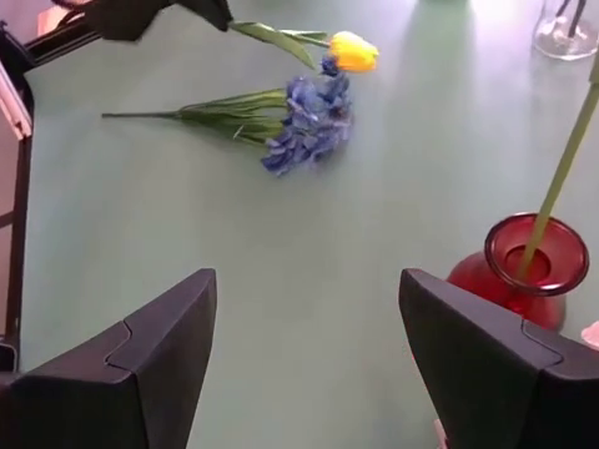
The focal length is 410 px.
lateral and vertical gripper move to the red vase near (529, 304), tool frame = right 115mm, down 55mm
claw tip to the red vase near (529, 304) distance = 150mm
